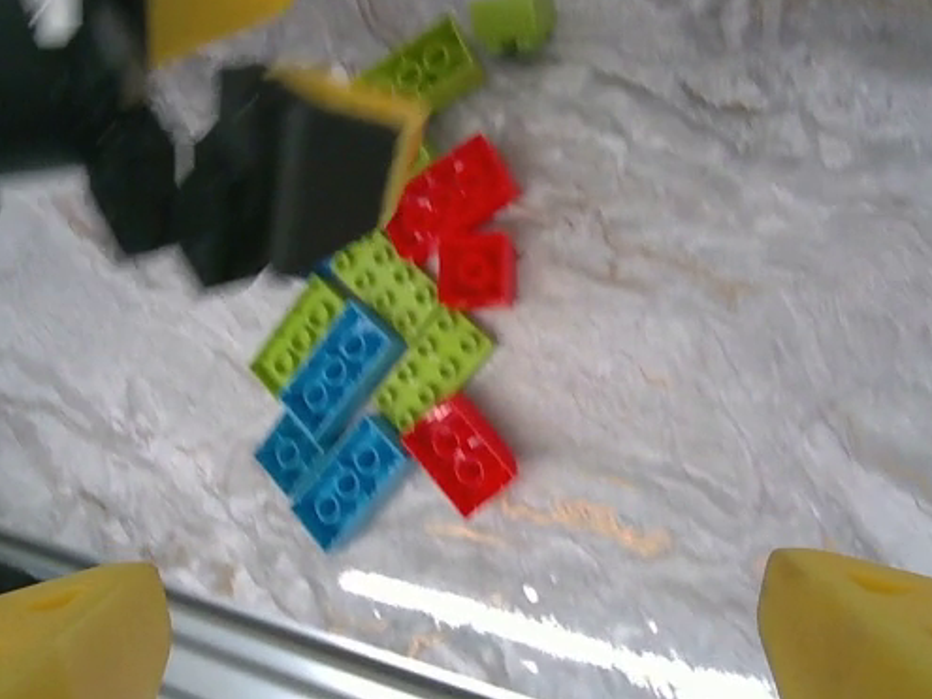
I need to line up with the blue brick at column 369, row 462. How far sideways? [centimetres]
Left by 4.1 centimetres
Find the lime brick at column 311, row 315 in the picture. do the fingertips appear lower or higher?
Lower
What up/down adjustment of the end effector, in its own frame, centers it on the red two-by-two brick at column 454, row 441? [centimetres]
Down by 12.1 centimetres
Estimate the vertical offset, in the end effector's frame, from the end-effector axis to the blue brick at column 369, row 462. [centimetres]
Down by 14.4 centimetres
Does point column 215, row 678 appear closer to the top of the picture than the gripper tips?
Nope
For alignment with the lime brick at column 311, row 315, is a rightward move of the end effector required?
Nope
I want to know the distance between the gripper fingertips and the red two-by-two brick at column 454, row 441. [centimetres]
23.7 centimetres
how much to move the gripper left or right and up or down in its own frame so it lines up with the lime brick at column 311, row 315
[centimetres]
Left by 7.5 centimetres and down by 9.4 centimetres
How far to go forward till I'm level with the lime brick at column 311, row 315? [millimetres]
279 millimetres
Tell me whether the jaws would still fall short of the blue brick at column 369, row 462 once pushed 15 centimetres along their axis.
Yep
